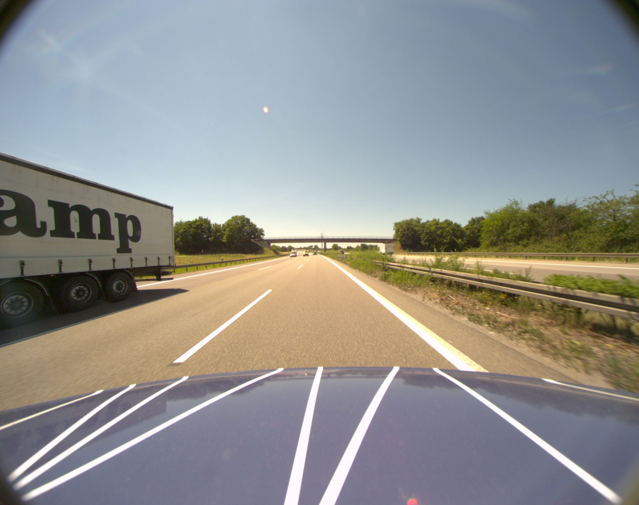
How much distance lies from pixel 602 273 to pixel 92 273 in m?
23.6

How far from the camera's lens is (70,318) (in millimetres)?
6487

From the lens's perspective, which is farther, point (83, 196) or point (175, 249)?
point (175, 249)

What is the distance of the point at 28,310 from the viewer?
555 cm

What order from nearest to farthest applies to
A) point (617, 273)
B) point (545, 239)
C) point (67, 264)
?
1. point (67, 264)
2. point (617, 273)
3. point (545, 239)

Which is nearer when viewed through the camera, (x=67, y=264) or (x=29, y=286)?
(x=29, y=286)

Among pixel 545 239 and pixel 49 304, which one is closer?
pixel 49 304

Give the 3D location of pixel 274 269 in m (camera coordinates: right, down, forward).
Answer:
(-4.50, 1.44, 21.87)

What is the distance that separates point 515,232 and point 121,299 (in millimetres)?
49592

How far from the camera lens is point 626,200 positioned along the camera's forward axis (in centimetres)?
2393

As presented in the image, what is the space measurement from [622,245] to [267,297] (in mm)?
38433

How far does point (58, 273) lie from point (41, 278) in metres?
0.39

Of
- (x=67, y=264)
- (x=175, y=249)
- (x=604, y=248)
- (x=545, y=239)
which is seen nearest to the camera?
(x=67, y=264)

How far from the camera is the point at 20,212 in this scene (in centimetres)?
544

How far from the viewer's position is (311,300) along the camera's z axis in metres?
7.59

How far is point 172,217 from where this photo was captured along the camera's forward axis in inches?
433

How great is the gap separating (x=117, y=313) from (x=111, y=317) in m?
0.42

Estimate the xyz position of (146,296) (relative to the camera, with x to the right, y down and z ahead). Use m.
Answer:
(-7.45, 1.78, 9.62)

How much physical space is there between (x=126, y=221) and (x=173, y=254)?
2805 mm

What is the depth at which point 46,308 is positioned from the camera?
231 inches

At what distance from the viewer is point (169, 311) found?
686 cm

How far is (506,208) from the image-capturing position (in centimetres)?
3979

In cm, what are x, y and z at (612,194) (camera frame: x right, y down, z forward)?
(3342, -687, 2569)
